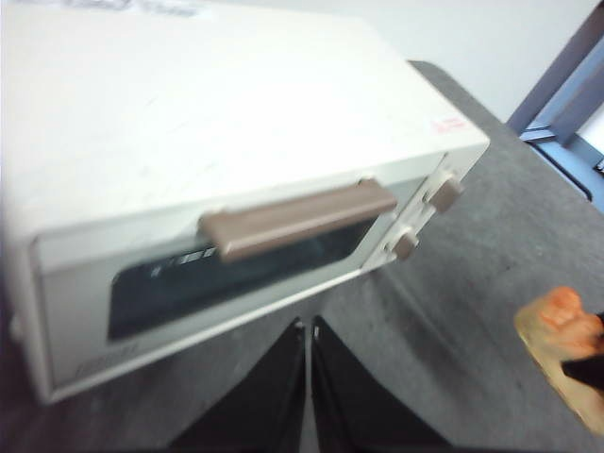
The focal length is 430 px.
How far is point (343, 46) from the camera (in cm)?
41.5
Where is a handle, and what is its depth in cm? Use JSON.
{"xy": [257, 230], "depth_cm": 23.2}
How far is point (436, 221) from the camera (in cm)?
64.2
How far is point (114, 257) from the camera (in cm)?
21.7
